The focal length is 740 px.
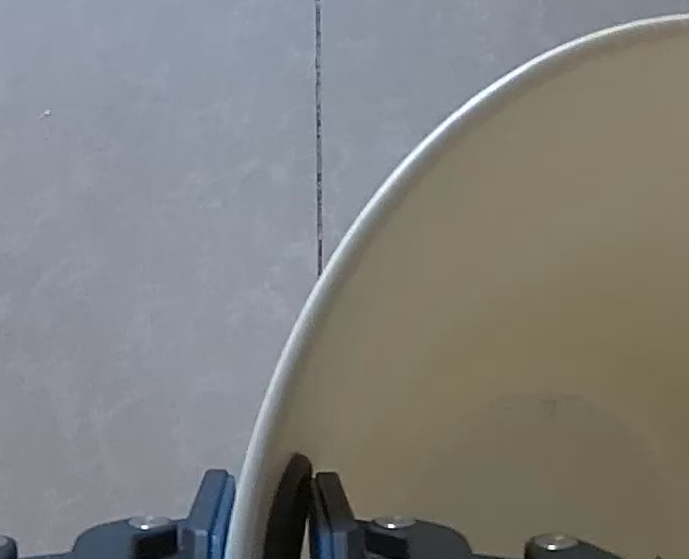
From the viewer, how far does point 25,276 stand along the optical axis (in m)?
0.42

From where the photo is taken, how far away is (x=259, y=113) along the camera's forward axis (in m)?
0.45

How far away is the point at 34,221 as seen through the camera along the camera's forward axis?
16.91 inches

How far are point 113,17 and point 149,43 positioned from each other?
39 millimetres

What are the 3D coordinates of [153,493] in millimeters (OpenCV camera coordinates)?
(-101, 114, 379)

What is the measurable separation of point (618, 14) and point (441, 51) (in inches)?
5.31

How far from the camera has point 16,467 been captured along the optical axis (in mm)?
383

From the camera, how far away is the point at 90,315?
0.41m

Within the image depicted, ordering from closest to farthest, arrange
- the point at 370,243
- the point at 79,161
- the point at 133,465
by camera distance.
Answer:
the point at 370,243
the point at 133,465
the point at 79,161

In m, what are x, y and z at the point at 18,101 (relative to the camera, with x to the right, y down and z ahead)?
(-0.216, -0.122, 0.458)

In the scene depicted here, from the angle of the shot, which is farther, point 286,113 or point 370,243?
point 286,113

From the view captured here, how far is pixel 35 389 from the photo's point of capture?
39.7 centimetres

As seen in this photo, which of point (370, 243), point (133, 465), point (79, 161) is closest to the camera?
point (370, 243)

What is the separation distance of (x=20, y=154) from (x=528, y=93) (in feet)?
1.26

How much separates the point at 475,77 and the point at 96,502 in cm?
33.9

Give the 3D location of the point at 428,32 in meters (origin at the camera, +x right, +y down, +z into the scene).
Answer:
(0.056, -0.161, 0.466)

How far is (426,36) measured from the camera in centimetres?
46.5

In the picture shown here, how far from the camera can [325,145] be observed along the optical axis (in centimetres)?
44.0

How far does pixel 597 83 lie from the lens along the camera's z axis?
0.531 ft

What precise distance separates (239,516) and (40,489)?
12.48 inches

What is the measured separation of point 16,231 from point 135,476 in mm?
170

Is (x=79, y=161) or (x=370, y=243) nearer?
(x=370, y=243)

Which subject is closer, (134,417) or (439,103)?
(134,417)
